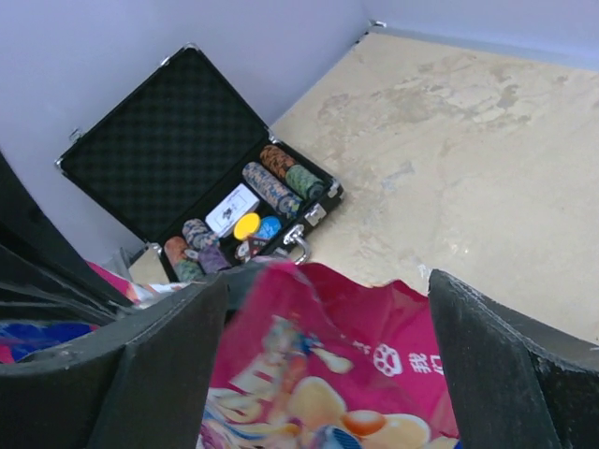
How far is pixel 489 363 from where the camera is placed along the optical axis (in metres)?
0.088

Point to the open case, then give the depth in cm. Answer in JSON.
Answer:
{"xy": [158, 140], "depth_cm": 70.7}

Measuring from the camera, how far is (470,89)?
2.003 ft

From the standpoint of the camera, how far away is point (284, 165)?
0.670 metres

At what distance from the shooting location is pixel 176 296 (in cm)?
11.5

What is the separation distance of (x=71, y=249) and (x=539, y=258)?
0.422m

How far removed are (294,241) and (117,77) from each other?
44.2cm

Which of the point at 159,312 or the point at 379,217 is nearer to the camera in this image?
the point at 159,312

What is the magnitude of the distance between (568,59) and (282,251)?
48.9 centimetres

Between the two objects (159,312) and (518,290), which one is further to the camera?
(518,290)

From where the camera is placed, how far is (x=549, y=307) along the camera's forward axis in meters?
0.381

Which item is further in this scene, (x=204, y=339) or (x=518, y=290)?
(x=518, y=290)

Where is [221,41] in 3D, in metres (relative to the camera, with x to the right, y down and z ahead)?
(-0.147, -0.347, 0.785)

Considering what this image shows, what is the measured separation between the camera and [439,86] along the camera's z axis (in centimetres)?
65.1

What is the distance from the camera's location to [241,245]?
651 millimetres

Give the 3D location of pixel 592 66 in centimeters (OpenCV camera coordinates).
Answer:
(39.3, -21.1, 51.4)

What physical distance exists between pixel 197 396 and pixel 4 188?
139 millimetres

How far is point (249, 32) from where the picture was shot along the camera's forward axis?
2.626 feet
